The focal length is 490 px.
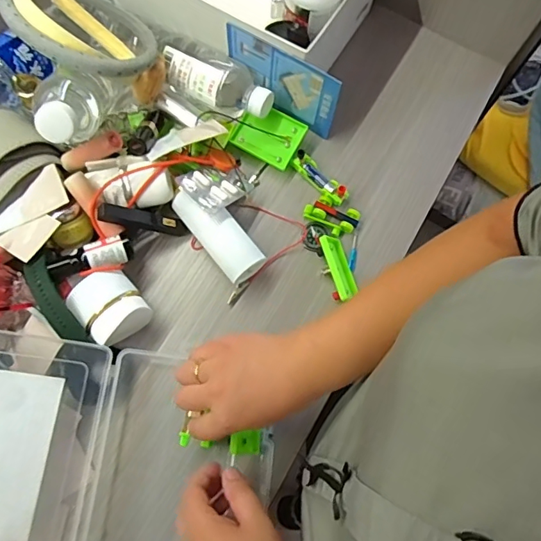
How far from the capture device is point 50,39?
1.468 ft

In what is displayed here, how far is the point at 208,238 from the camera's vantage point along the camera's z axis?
0.517 meters

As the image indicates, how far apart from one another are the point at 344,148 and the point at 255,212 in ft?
0.438

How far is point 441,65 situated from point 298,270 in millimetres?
344

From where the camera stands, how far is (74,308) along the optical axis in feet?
1.528

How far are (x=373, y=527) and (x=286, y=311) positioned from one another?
1.018ft

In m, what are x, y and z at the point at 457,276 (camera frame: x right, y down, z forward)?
(0.136, 0.004, 0.355)

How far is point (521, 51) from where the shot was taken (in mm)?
608

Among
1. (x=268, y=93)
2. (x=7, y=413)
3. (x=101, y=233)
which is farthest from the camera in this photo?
(x=268, y=93)

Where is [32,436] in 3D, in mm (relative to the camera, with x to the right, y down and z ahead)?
(-217, 151, 444)

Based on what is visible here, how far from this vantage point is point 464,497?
209mm

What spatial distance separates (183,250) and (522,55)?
19.27 inches

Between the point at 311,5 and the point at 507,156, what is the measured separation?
0.455 metres

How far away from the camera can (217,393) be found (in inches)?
16.08

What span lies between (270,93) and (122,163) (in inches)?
7.15

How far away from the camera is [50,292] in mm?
462

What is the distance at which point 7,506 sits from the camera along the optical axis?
42.5 centimetres

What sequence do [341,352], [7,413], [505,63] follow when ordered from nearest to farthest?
1. [341,352]
2. [7,413]
3. [505,63]

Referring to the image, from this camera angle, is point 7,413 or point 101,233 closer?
point 7,413

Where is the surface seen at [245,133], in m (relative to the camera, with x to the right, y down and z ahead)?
(-0.030, -0.159, 0.569)

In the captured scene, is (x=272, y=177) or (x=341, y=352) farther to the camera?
(x=272, y=177)

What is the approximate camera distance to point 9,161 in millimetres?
485
